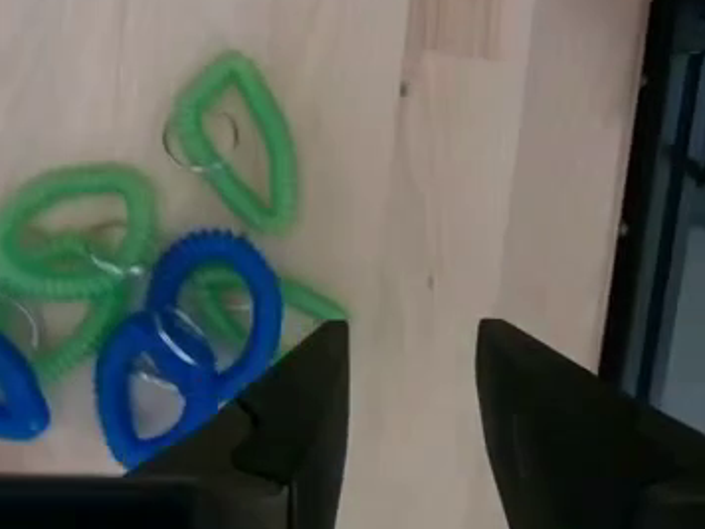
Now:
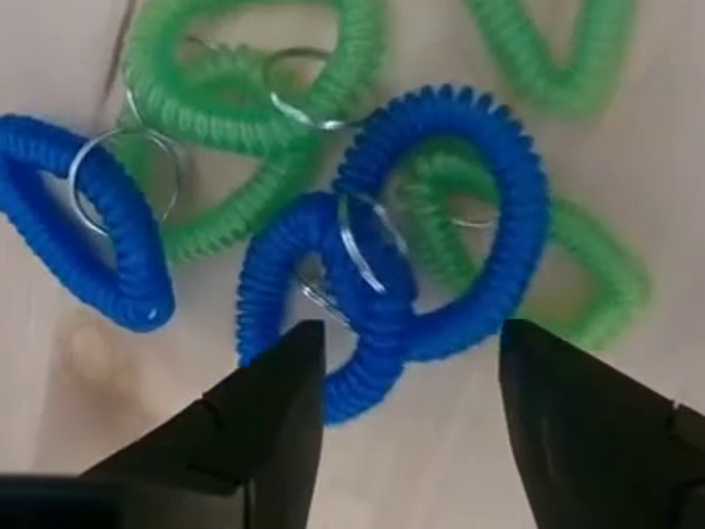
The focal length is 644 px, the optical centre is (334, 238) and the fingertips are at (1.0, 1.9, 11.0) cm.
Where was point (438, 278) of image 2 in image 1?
[225, 346]
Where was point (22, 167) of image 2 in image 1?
out of view
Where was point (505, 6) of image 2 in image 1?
[227, 178]
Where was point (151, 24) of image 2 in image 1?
out of view
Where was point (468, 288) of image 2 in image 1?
[245, 347]
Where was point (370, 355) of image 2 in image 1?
[196, 407]
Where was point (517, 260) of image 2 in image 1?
[271, 322]
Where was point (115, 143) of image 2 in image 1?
out of view
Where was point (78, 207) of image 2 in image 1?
out of view
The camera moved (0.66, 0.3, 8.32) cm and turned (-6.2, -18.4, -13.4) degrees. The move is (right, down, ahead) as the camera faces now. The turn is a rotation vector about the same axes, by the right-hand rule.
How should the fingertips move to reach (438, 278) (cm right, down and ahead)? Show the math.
Same point in image 1: (225, 346)
Lens distortion: small, but the parallax is too slight for a reliable depth
Depth by eye ~ 13.5 cm
Right of the camera = (x - centre x) * depth / focal length = (438 - 334) * 13.5 / 644 = 2.2 cm
Down from the camera = (y - centre y) * depth / focal length = (278 - 238) * 13.5 / 644 = 0.8 cm
From the fingertips = (right, down, depth) - fingertips = (2.2, 0.8, 13.5) - (1.0, 1.9, 11.0) = (1.2, -1.1, 2.5) cm
Between the fingers? no
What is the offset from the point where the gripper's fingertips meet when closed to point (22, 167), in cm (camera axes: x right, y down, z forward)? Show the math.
Same point in image 1: out of view, so can't triangulate
Depth by eye ~ 14.7 cm
Right of the camera = (x - centre x) * depth / focal length = (22 - 334) * 14.7 / 644 = -7.1 cm
Down from the camera = (y - centre y) * depth / focal length = (167 - 238) * 14.7 / 644 = -1.6 cm
From the fingertips = (right, down, depth) - fingertips = (-7.1, -1.6, 14.7) - (1.0, 1.9, 11.0) = (-8.1, -3.5, 3.7) cm
Between the fingers? no
